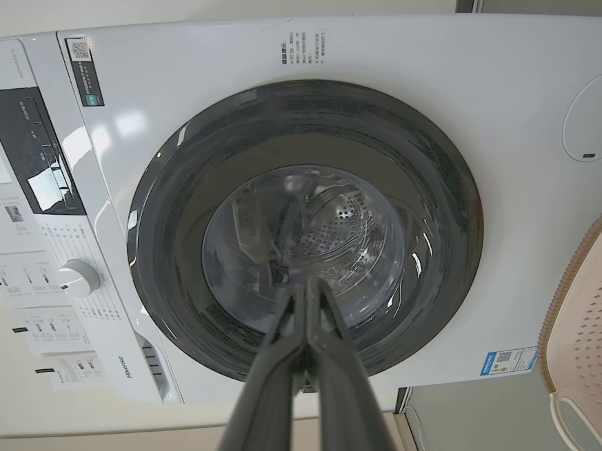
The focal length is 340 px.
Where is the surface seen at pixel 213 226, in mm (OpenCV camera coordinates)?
(-114, 2, 441)

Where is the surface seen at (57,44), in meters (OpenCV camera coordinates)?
(-0.242, -0.181, 0.332)

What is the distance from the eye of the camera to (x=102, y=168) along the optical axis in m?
0.395

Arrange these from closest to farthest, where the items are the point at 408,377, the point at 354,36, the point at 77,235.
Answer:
the point at 354,36 < the point at 77,235 < the point at 408,377

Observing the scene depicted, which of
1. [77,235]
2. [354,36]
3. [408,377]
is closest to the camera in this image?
[354,36]

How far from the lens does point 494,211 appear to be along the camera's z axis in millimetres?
433

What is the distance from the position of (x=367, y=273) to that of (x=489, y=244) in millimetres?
175

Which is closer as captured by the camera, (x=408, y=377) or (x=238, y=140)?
(x=238, y=140)

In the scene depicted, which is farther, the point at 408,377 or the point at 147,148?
the point at 408,377

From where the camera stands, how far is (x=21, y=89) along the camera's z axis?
353 mm

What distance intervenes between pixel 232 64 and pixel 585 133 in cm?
40.5

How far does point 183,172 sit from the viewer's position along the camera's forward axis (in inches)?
14.87

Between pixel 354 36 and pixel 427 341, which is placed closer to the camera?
pixel 354 36

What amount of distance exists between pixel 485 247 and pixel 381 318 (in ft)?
0.628

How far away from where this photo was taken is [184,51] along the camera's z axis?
33.5cm

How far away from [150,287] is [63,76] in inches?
10.32

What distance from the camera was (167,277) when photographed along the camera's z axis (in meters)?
0.449

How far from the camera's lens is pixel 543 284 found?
50.5 cm

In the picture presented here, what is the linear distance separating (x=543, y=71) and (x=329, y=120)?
230 millimetres

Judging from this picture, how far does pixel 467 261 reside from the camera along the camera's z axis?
0.464 m

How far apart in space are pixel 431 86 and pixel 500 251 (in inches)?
10.11

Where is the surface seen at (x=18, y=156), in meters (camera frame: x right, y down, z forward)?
(-0.328, -0.080, 0.387)

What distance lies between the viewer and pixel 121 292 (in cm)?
48.9
